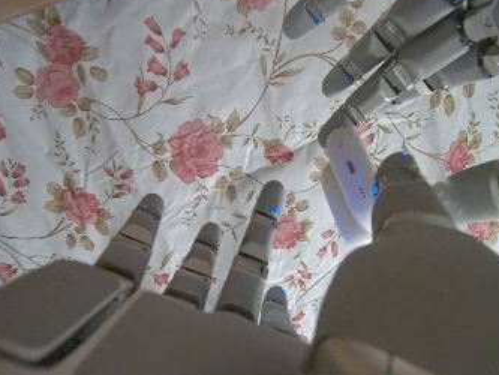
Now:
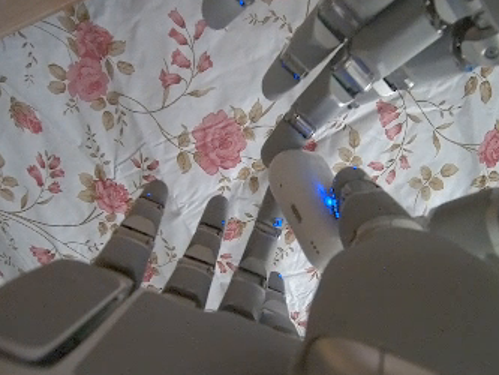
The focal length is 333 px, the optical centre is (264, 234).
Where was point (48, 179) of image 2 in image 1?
[12, 188]
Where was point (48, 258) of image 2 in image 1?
[9, 274]
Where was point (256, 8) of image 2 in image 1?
[234, 19]
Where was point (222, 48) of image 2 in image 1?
[199, 57]
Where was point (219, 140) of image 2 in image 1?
[196, 148]
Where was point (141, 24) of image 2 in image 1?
[116, 30]
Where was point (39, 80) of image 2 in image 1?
[4, 84]
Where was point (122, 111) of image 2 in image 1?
[94, 118]
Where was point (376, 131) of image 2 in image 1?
hidden
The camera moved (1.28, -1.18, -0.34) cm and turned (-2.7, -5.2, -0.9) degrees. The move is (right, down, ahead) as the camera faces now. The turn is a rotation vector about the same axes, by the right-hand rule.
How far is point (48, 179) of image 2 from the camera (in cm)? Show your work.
Same point in image 1: (12, 188)
Lens distortion: small
With the camera's turn undone = (12, 188) rotated by (2.7, 5.2, 0.9) degrees = (56, 172)
Parallax in x = 56 - 48 = 8 px, too small to triangulate
Depth by eye ≈ 51.7 cm
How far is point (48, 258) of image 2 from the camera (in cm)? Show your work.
Same point in image 1: (9, 274)
Lens distortion: small
With the camera's turn undone = (9, 274) rotated by (2.7, 5.2, 0.9) degrees = (54, 253)
Parallax in x = 54 - 48 = 6 px, too small to triangulate
Depth by eye ≈ 56.1 cm
